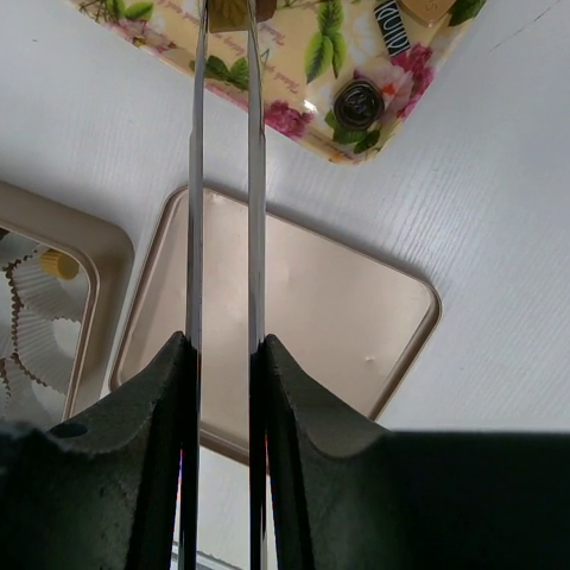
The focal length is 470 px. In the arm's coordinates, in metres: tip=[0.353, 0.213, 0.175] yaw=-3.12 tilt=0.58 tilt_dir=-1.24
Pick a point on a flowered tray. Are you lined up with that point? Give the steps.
Flowered tray: pixel (310, 54)
Where the gripper would land: (279, 235)
Offset right in the image ~ 0.014 m
Offset up in the image ~ 0.104 m
Image right, in the arm's axes = (cos(yaw), sin(yaw)) = (cos(-3.12), sin(-3.12)) = (-1.000, -0.022)
Image up, in the arm's axes = (-sin(yaw), cos(yaw)) = (0.022, -1.000)
Move = offset right * image right + offset up * image up = 0.014 * (-1.000, -0.022) + 0.104 * (0.022, -1.000) = (-0.012, -0.104) m
Target = tip + move = (0.353, 0.213) + (-0.012, -0.104) = (0.341, 0.109) m
Length of the move = sqrt((-0.012)**2 + (-0.104)**2) = 0.105 m
Lined up (within 0.02 m)? 0.105 >= 0.02, so no
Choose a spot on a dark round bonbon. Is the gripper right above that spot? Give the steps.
Dark round bonbon: pixel (358, 103)
Where the gripper would land: (279, 235)
Offset right in the image ~ 0.042 m
Offset up in the image ~ 0.077 m
Image right, in the arm's axes = (cos(yaw), sin(yaw)) = (cos(-3.12), sin(-3.12)) = (-1.000, -0.022)
Image up, in the arm's axes = (-sin(yaw), cos(yaw)) = (0.022, -1.000)
Move = offset right * image right + offset up * image up = 0.042 * (-1.000, -0.022) + 0.077 * (0.022, -1.000) = (-0.040, -0.078) m
Target = tip + move = (0.353, 0.213) + (-0.040, -0.078) = (0.313, 0.135) m
Length of the move = sqrt((-0.040)**2 + (-0.078)**2) = 0.088 m
Lined up (within 0.02 m)? 0.088 >= 0.02, so no
